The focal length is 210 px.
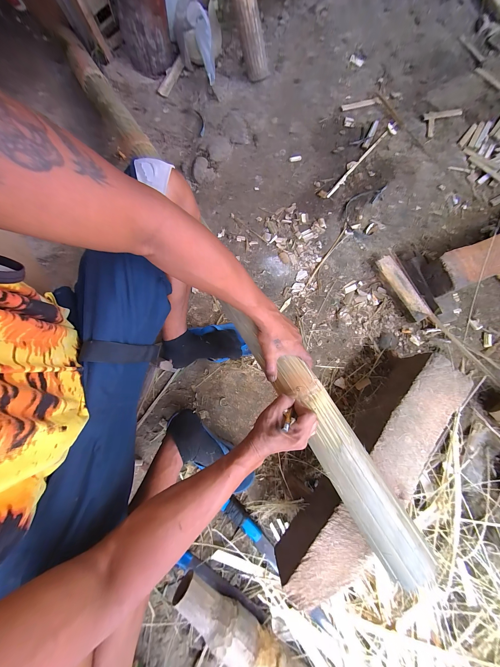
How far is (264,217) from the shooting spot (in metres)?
0.75

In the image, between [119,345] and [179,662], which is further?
[179,662]

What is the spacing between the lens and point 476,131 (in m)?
0.86

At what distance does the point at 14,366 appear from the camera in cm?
19.9

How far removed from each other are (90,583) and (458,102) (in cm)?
180.2

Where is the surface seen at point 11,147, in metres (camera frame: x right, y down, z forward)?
(-0.141, -0.110, 0.125)

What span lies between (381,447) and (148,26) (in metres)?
1.45

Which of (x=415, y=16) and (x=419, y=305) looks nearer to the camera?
(x=419, y=305)

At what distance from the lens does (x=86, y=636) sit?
19.7cm

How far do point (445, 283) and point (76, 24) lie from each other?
1488 mm

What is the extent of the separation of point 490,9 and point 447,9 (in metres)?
0.18

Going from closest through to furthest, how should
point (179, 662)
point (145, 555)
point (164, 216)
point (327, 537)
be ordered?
point (164, 216) → point (145, 555) → point (327, 537) → point (179, 662)

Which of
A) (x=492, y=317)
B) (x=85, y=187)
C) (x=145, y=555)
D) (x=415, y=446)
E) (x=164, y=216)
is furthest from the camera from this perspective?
(x=492, y=317)

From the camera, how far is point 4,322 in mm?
190

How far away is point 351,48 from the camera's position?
1.04 metres

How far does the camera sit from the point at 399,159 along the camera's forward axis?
800mm

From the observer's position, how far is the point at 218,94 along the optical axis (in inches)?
34.87

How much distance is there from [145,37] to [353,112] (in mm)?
814

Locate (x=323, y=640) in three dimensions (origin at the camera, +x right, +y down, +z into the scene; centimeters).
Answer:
(17.3, 72.0, 49.8)

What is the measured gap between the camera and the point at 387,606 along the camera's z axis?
490 mm

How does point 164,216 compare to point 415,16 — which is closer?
point 164,216

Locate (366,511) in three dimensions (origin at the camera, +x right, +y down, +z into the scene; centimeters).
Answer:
(19.4, 29.5, 35.2)

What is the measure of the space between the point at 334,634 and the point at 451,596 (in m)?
0.29
